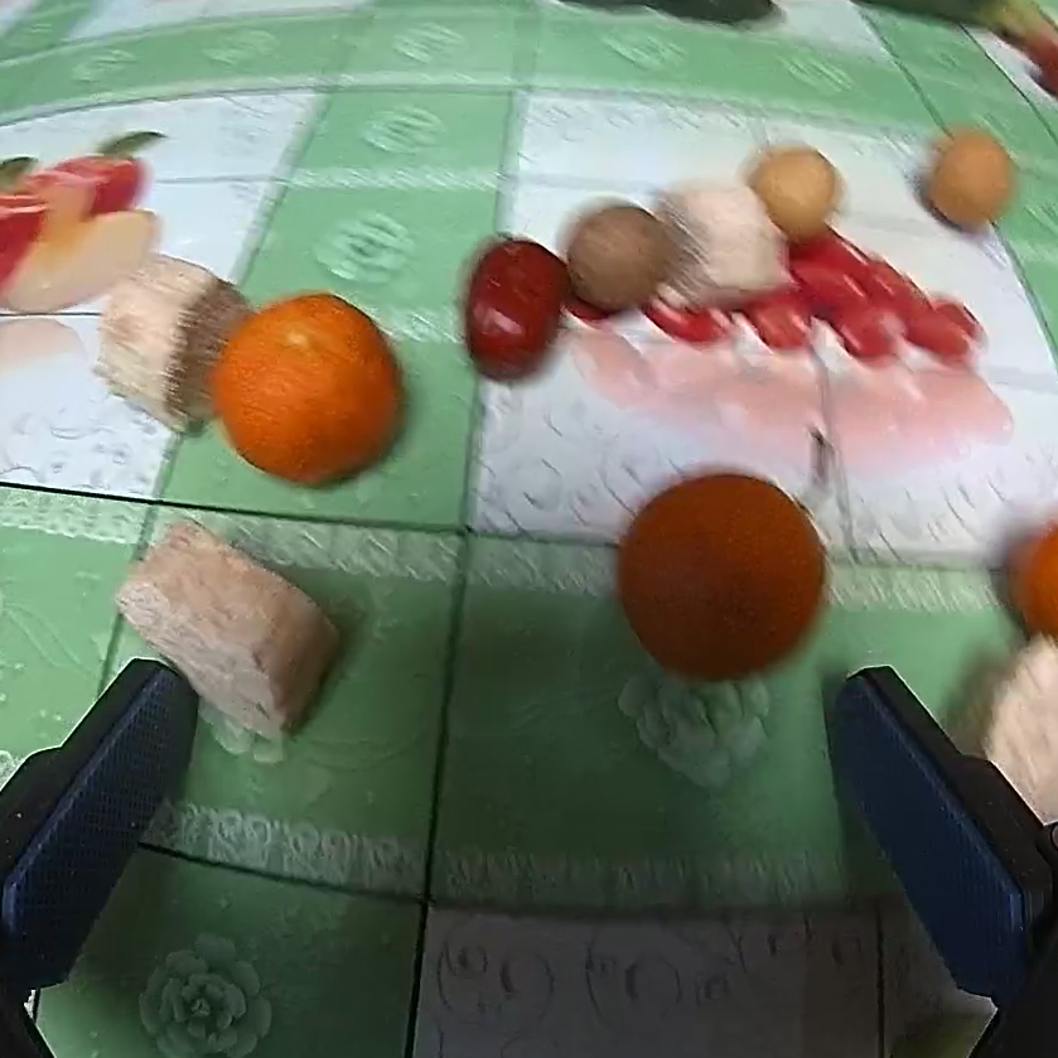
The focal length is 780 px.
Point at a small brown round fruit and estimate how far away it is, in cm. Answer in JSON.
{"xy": [972, 178], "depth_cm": 16.3}
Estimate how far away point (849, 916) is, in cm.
9.4
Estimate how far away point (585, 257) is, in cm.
14.4
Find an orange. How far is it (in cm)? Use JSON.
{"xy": [307, 383], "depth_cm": 11.8}
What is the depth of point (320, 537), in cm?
13.0
